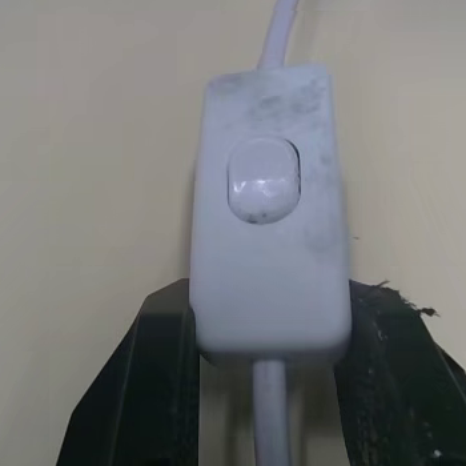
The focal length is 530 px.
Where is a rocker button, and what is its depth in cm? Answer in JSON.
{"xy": [262, 181], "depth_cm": 8.4}
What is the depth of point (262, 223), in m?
0.08
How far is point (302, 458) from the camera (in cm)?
9.1
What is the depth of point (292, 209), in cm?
8.2
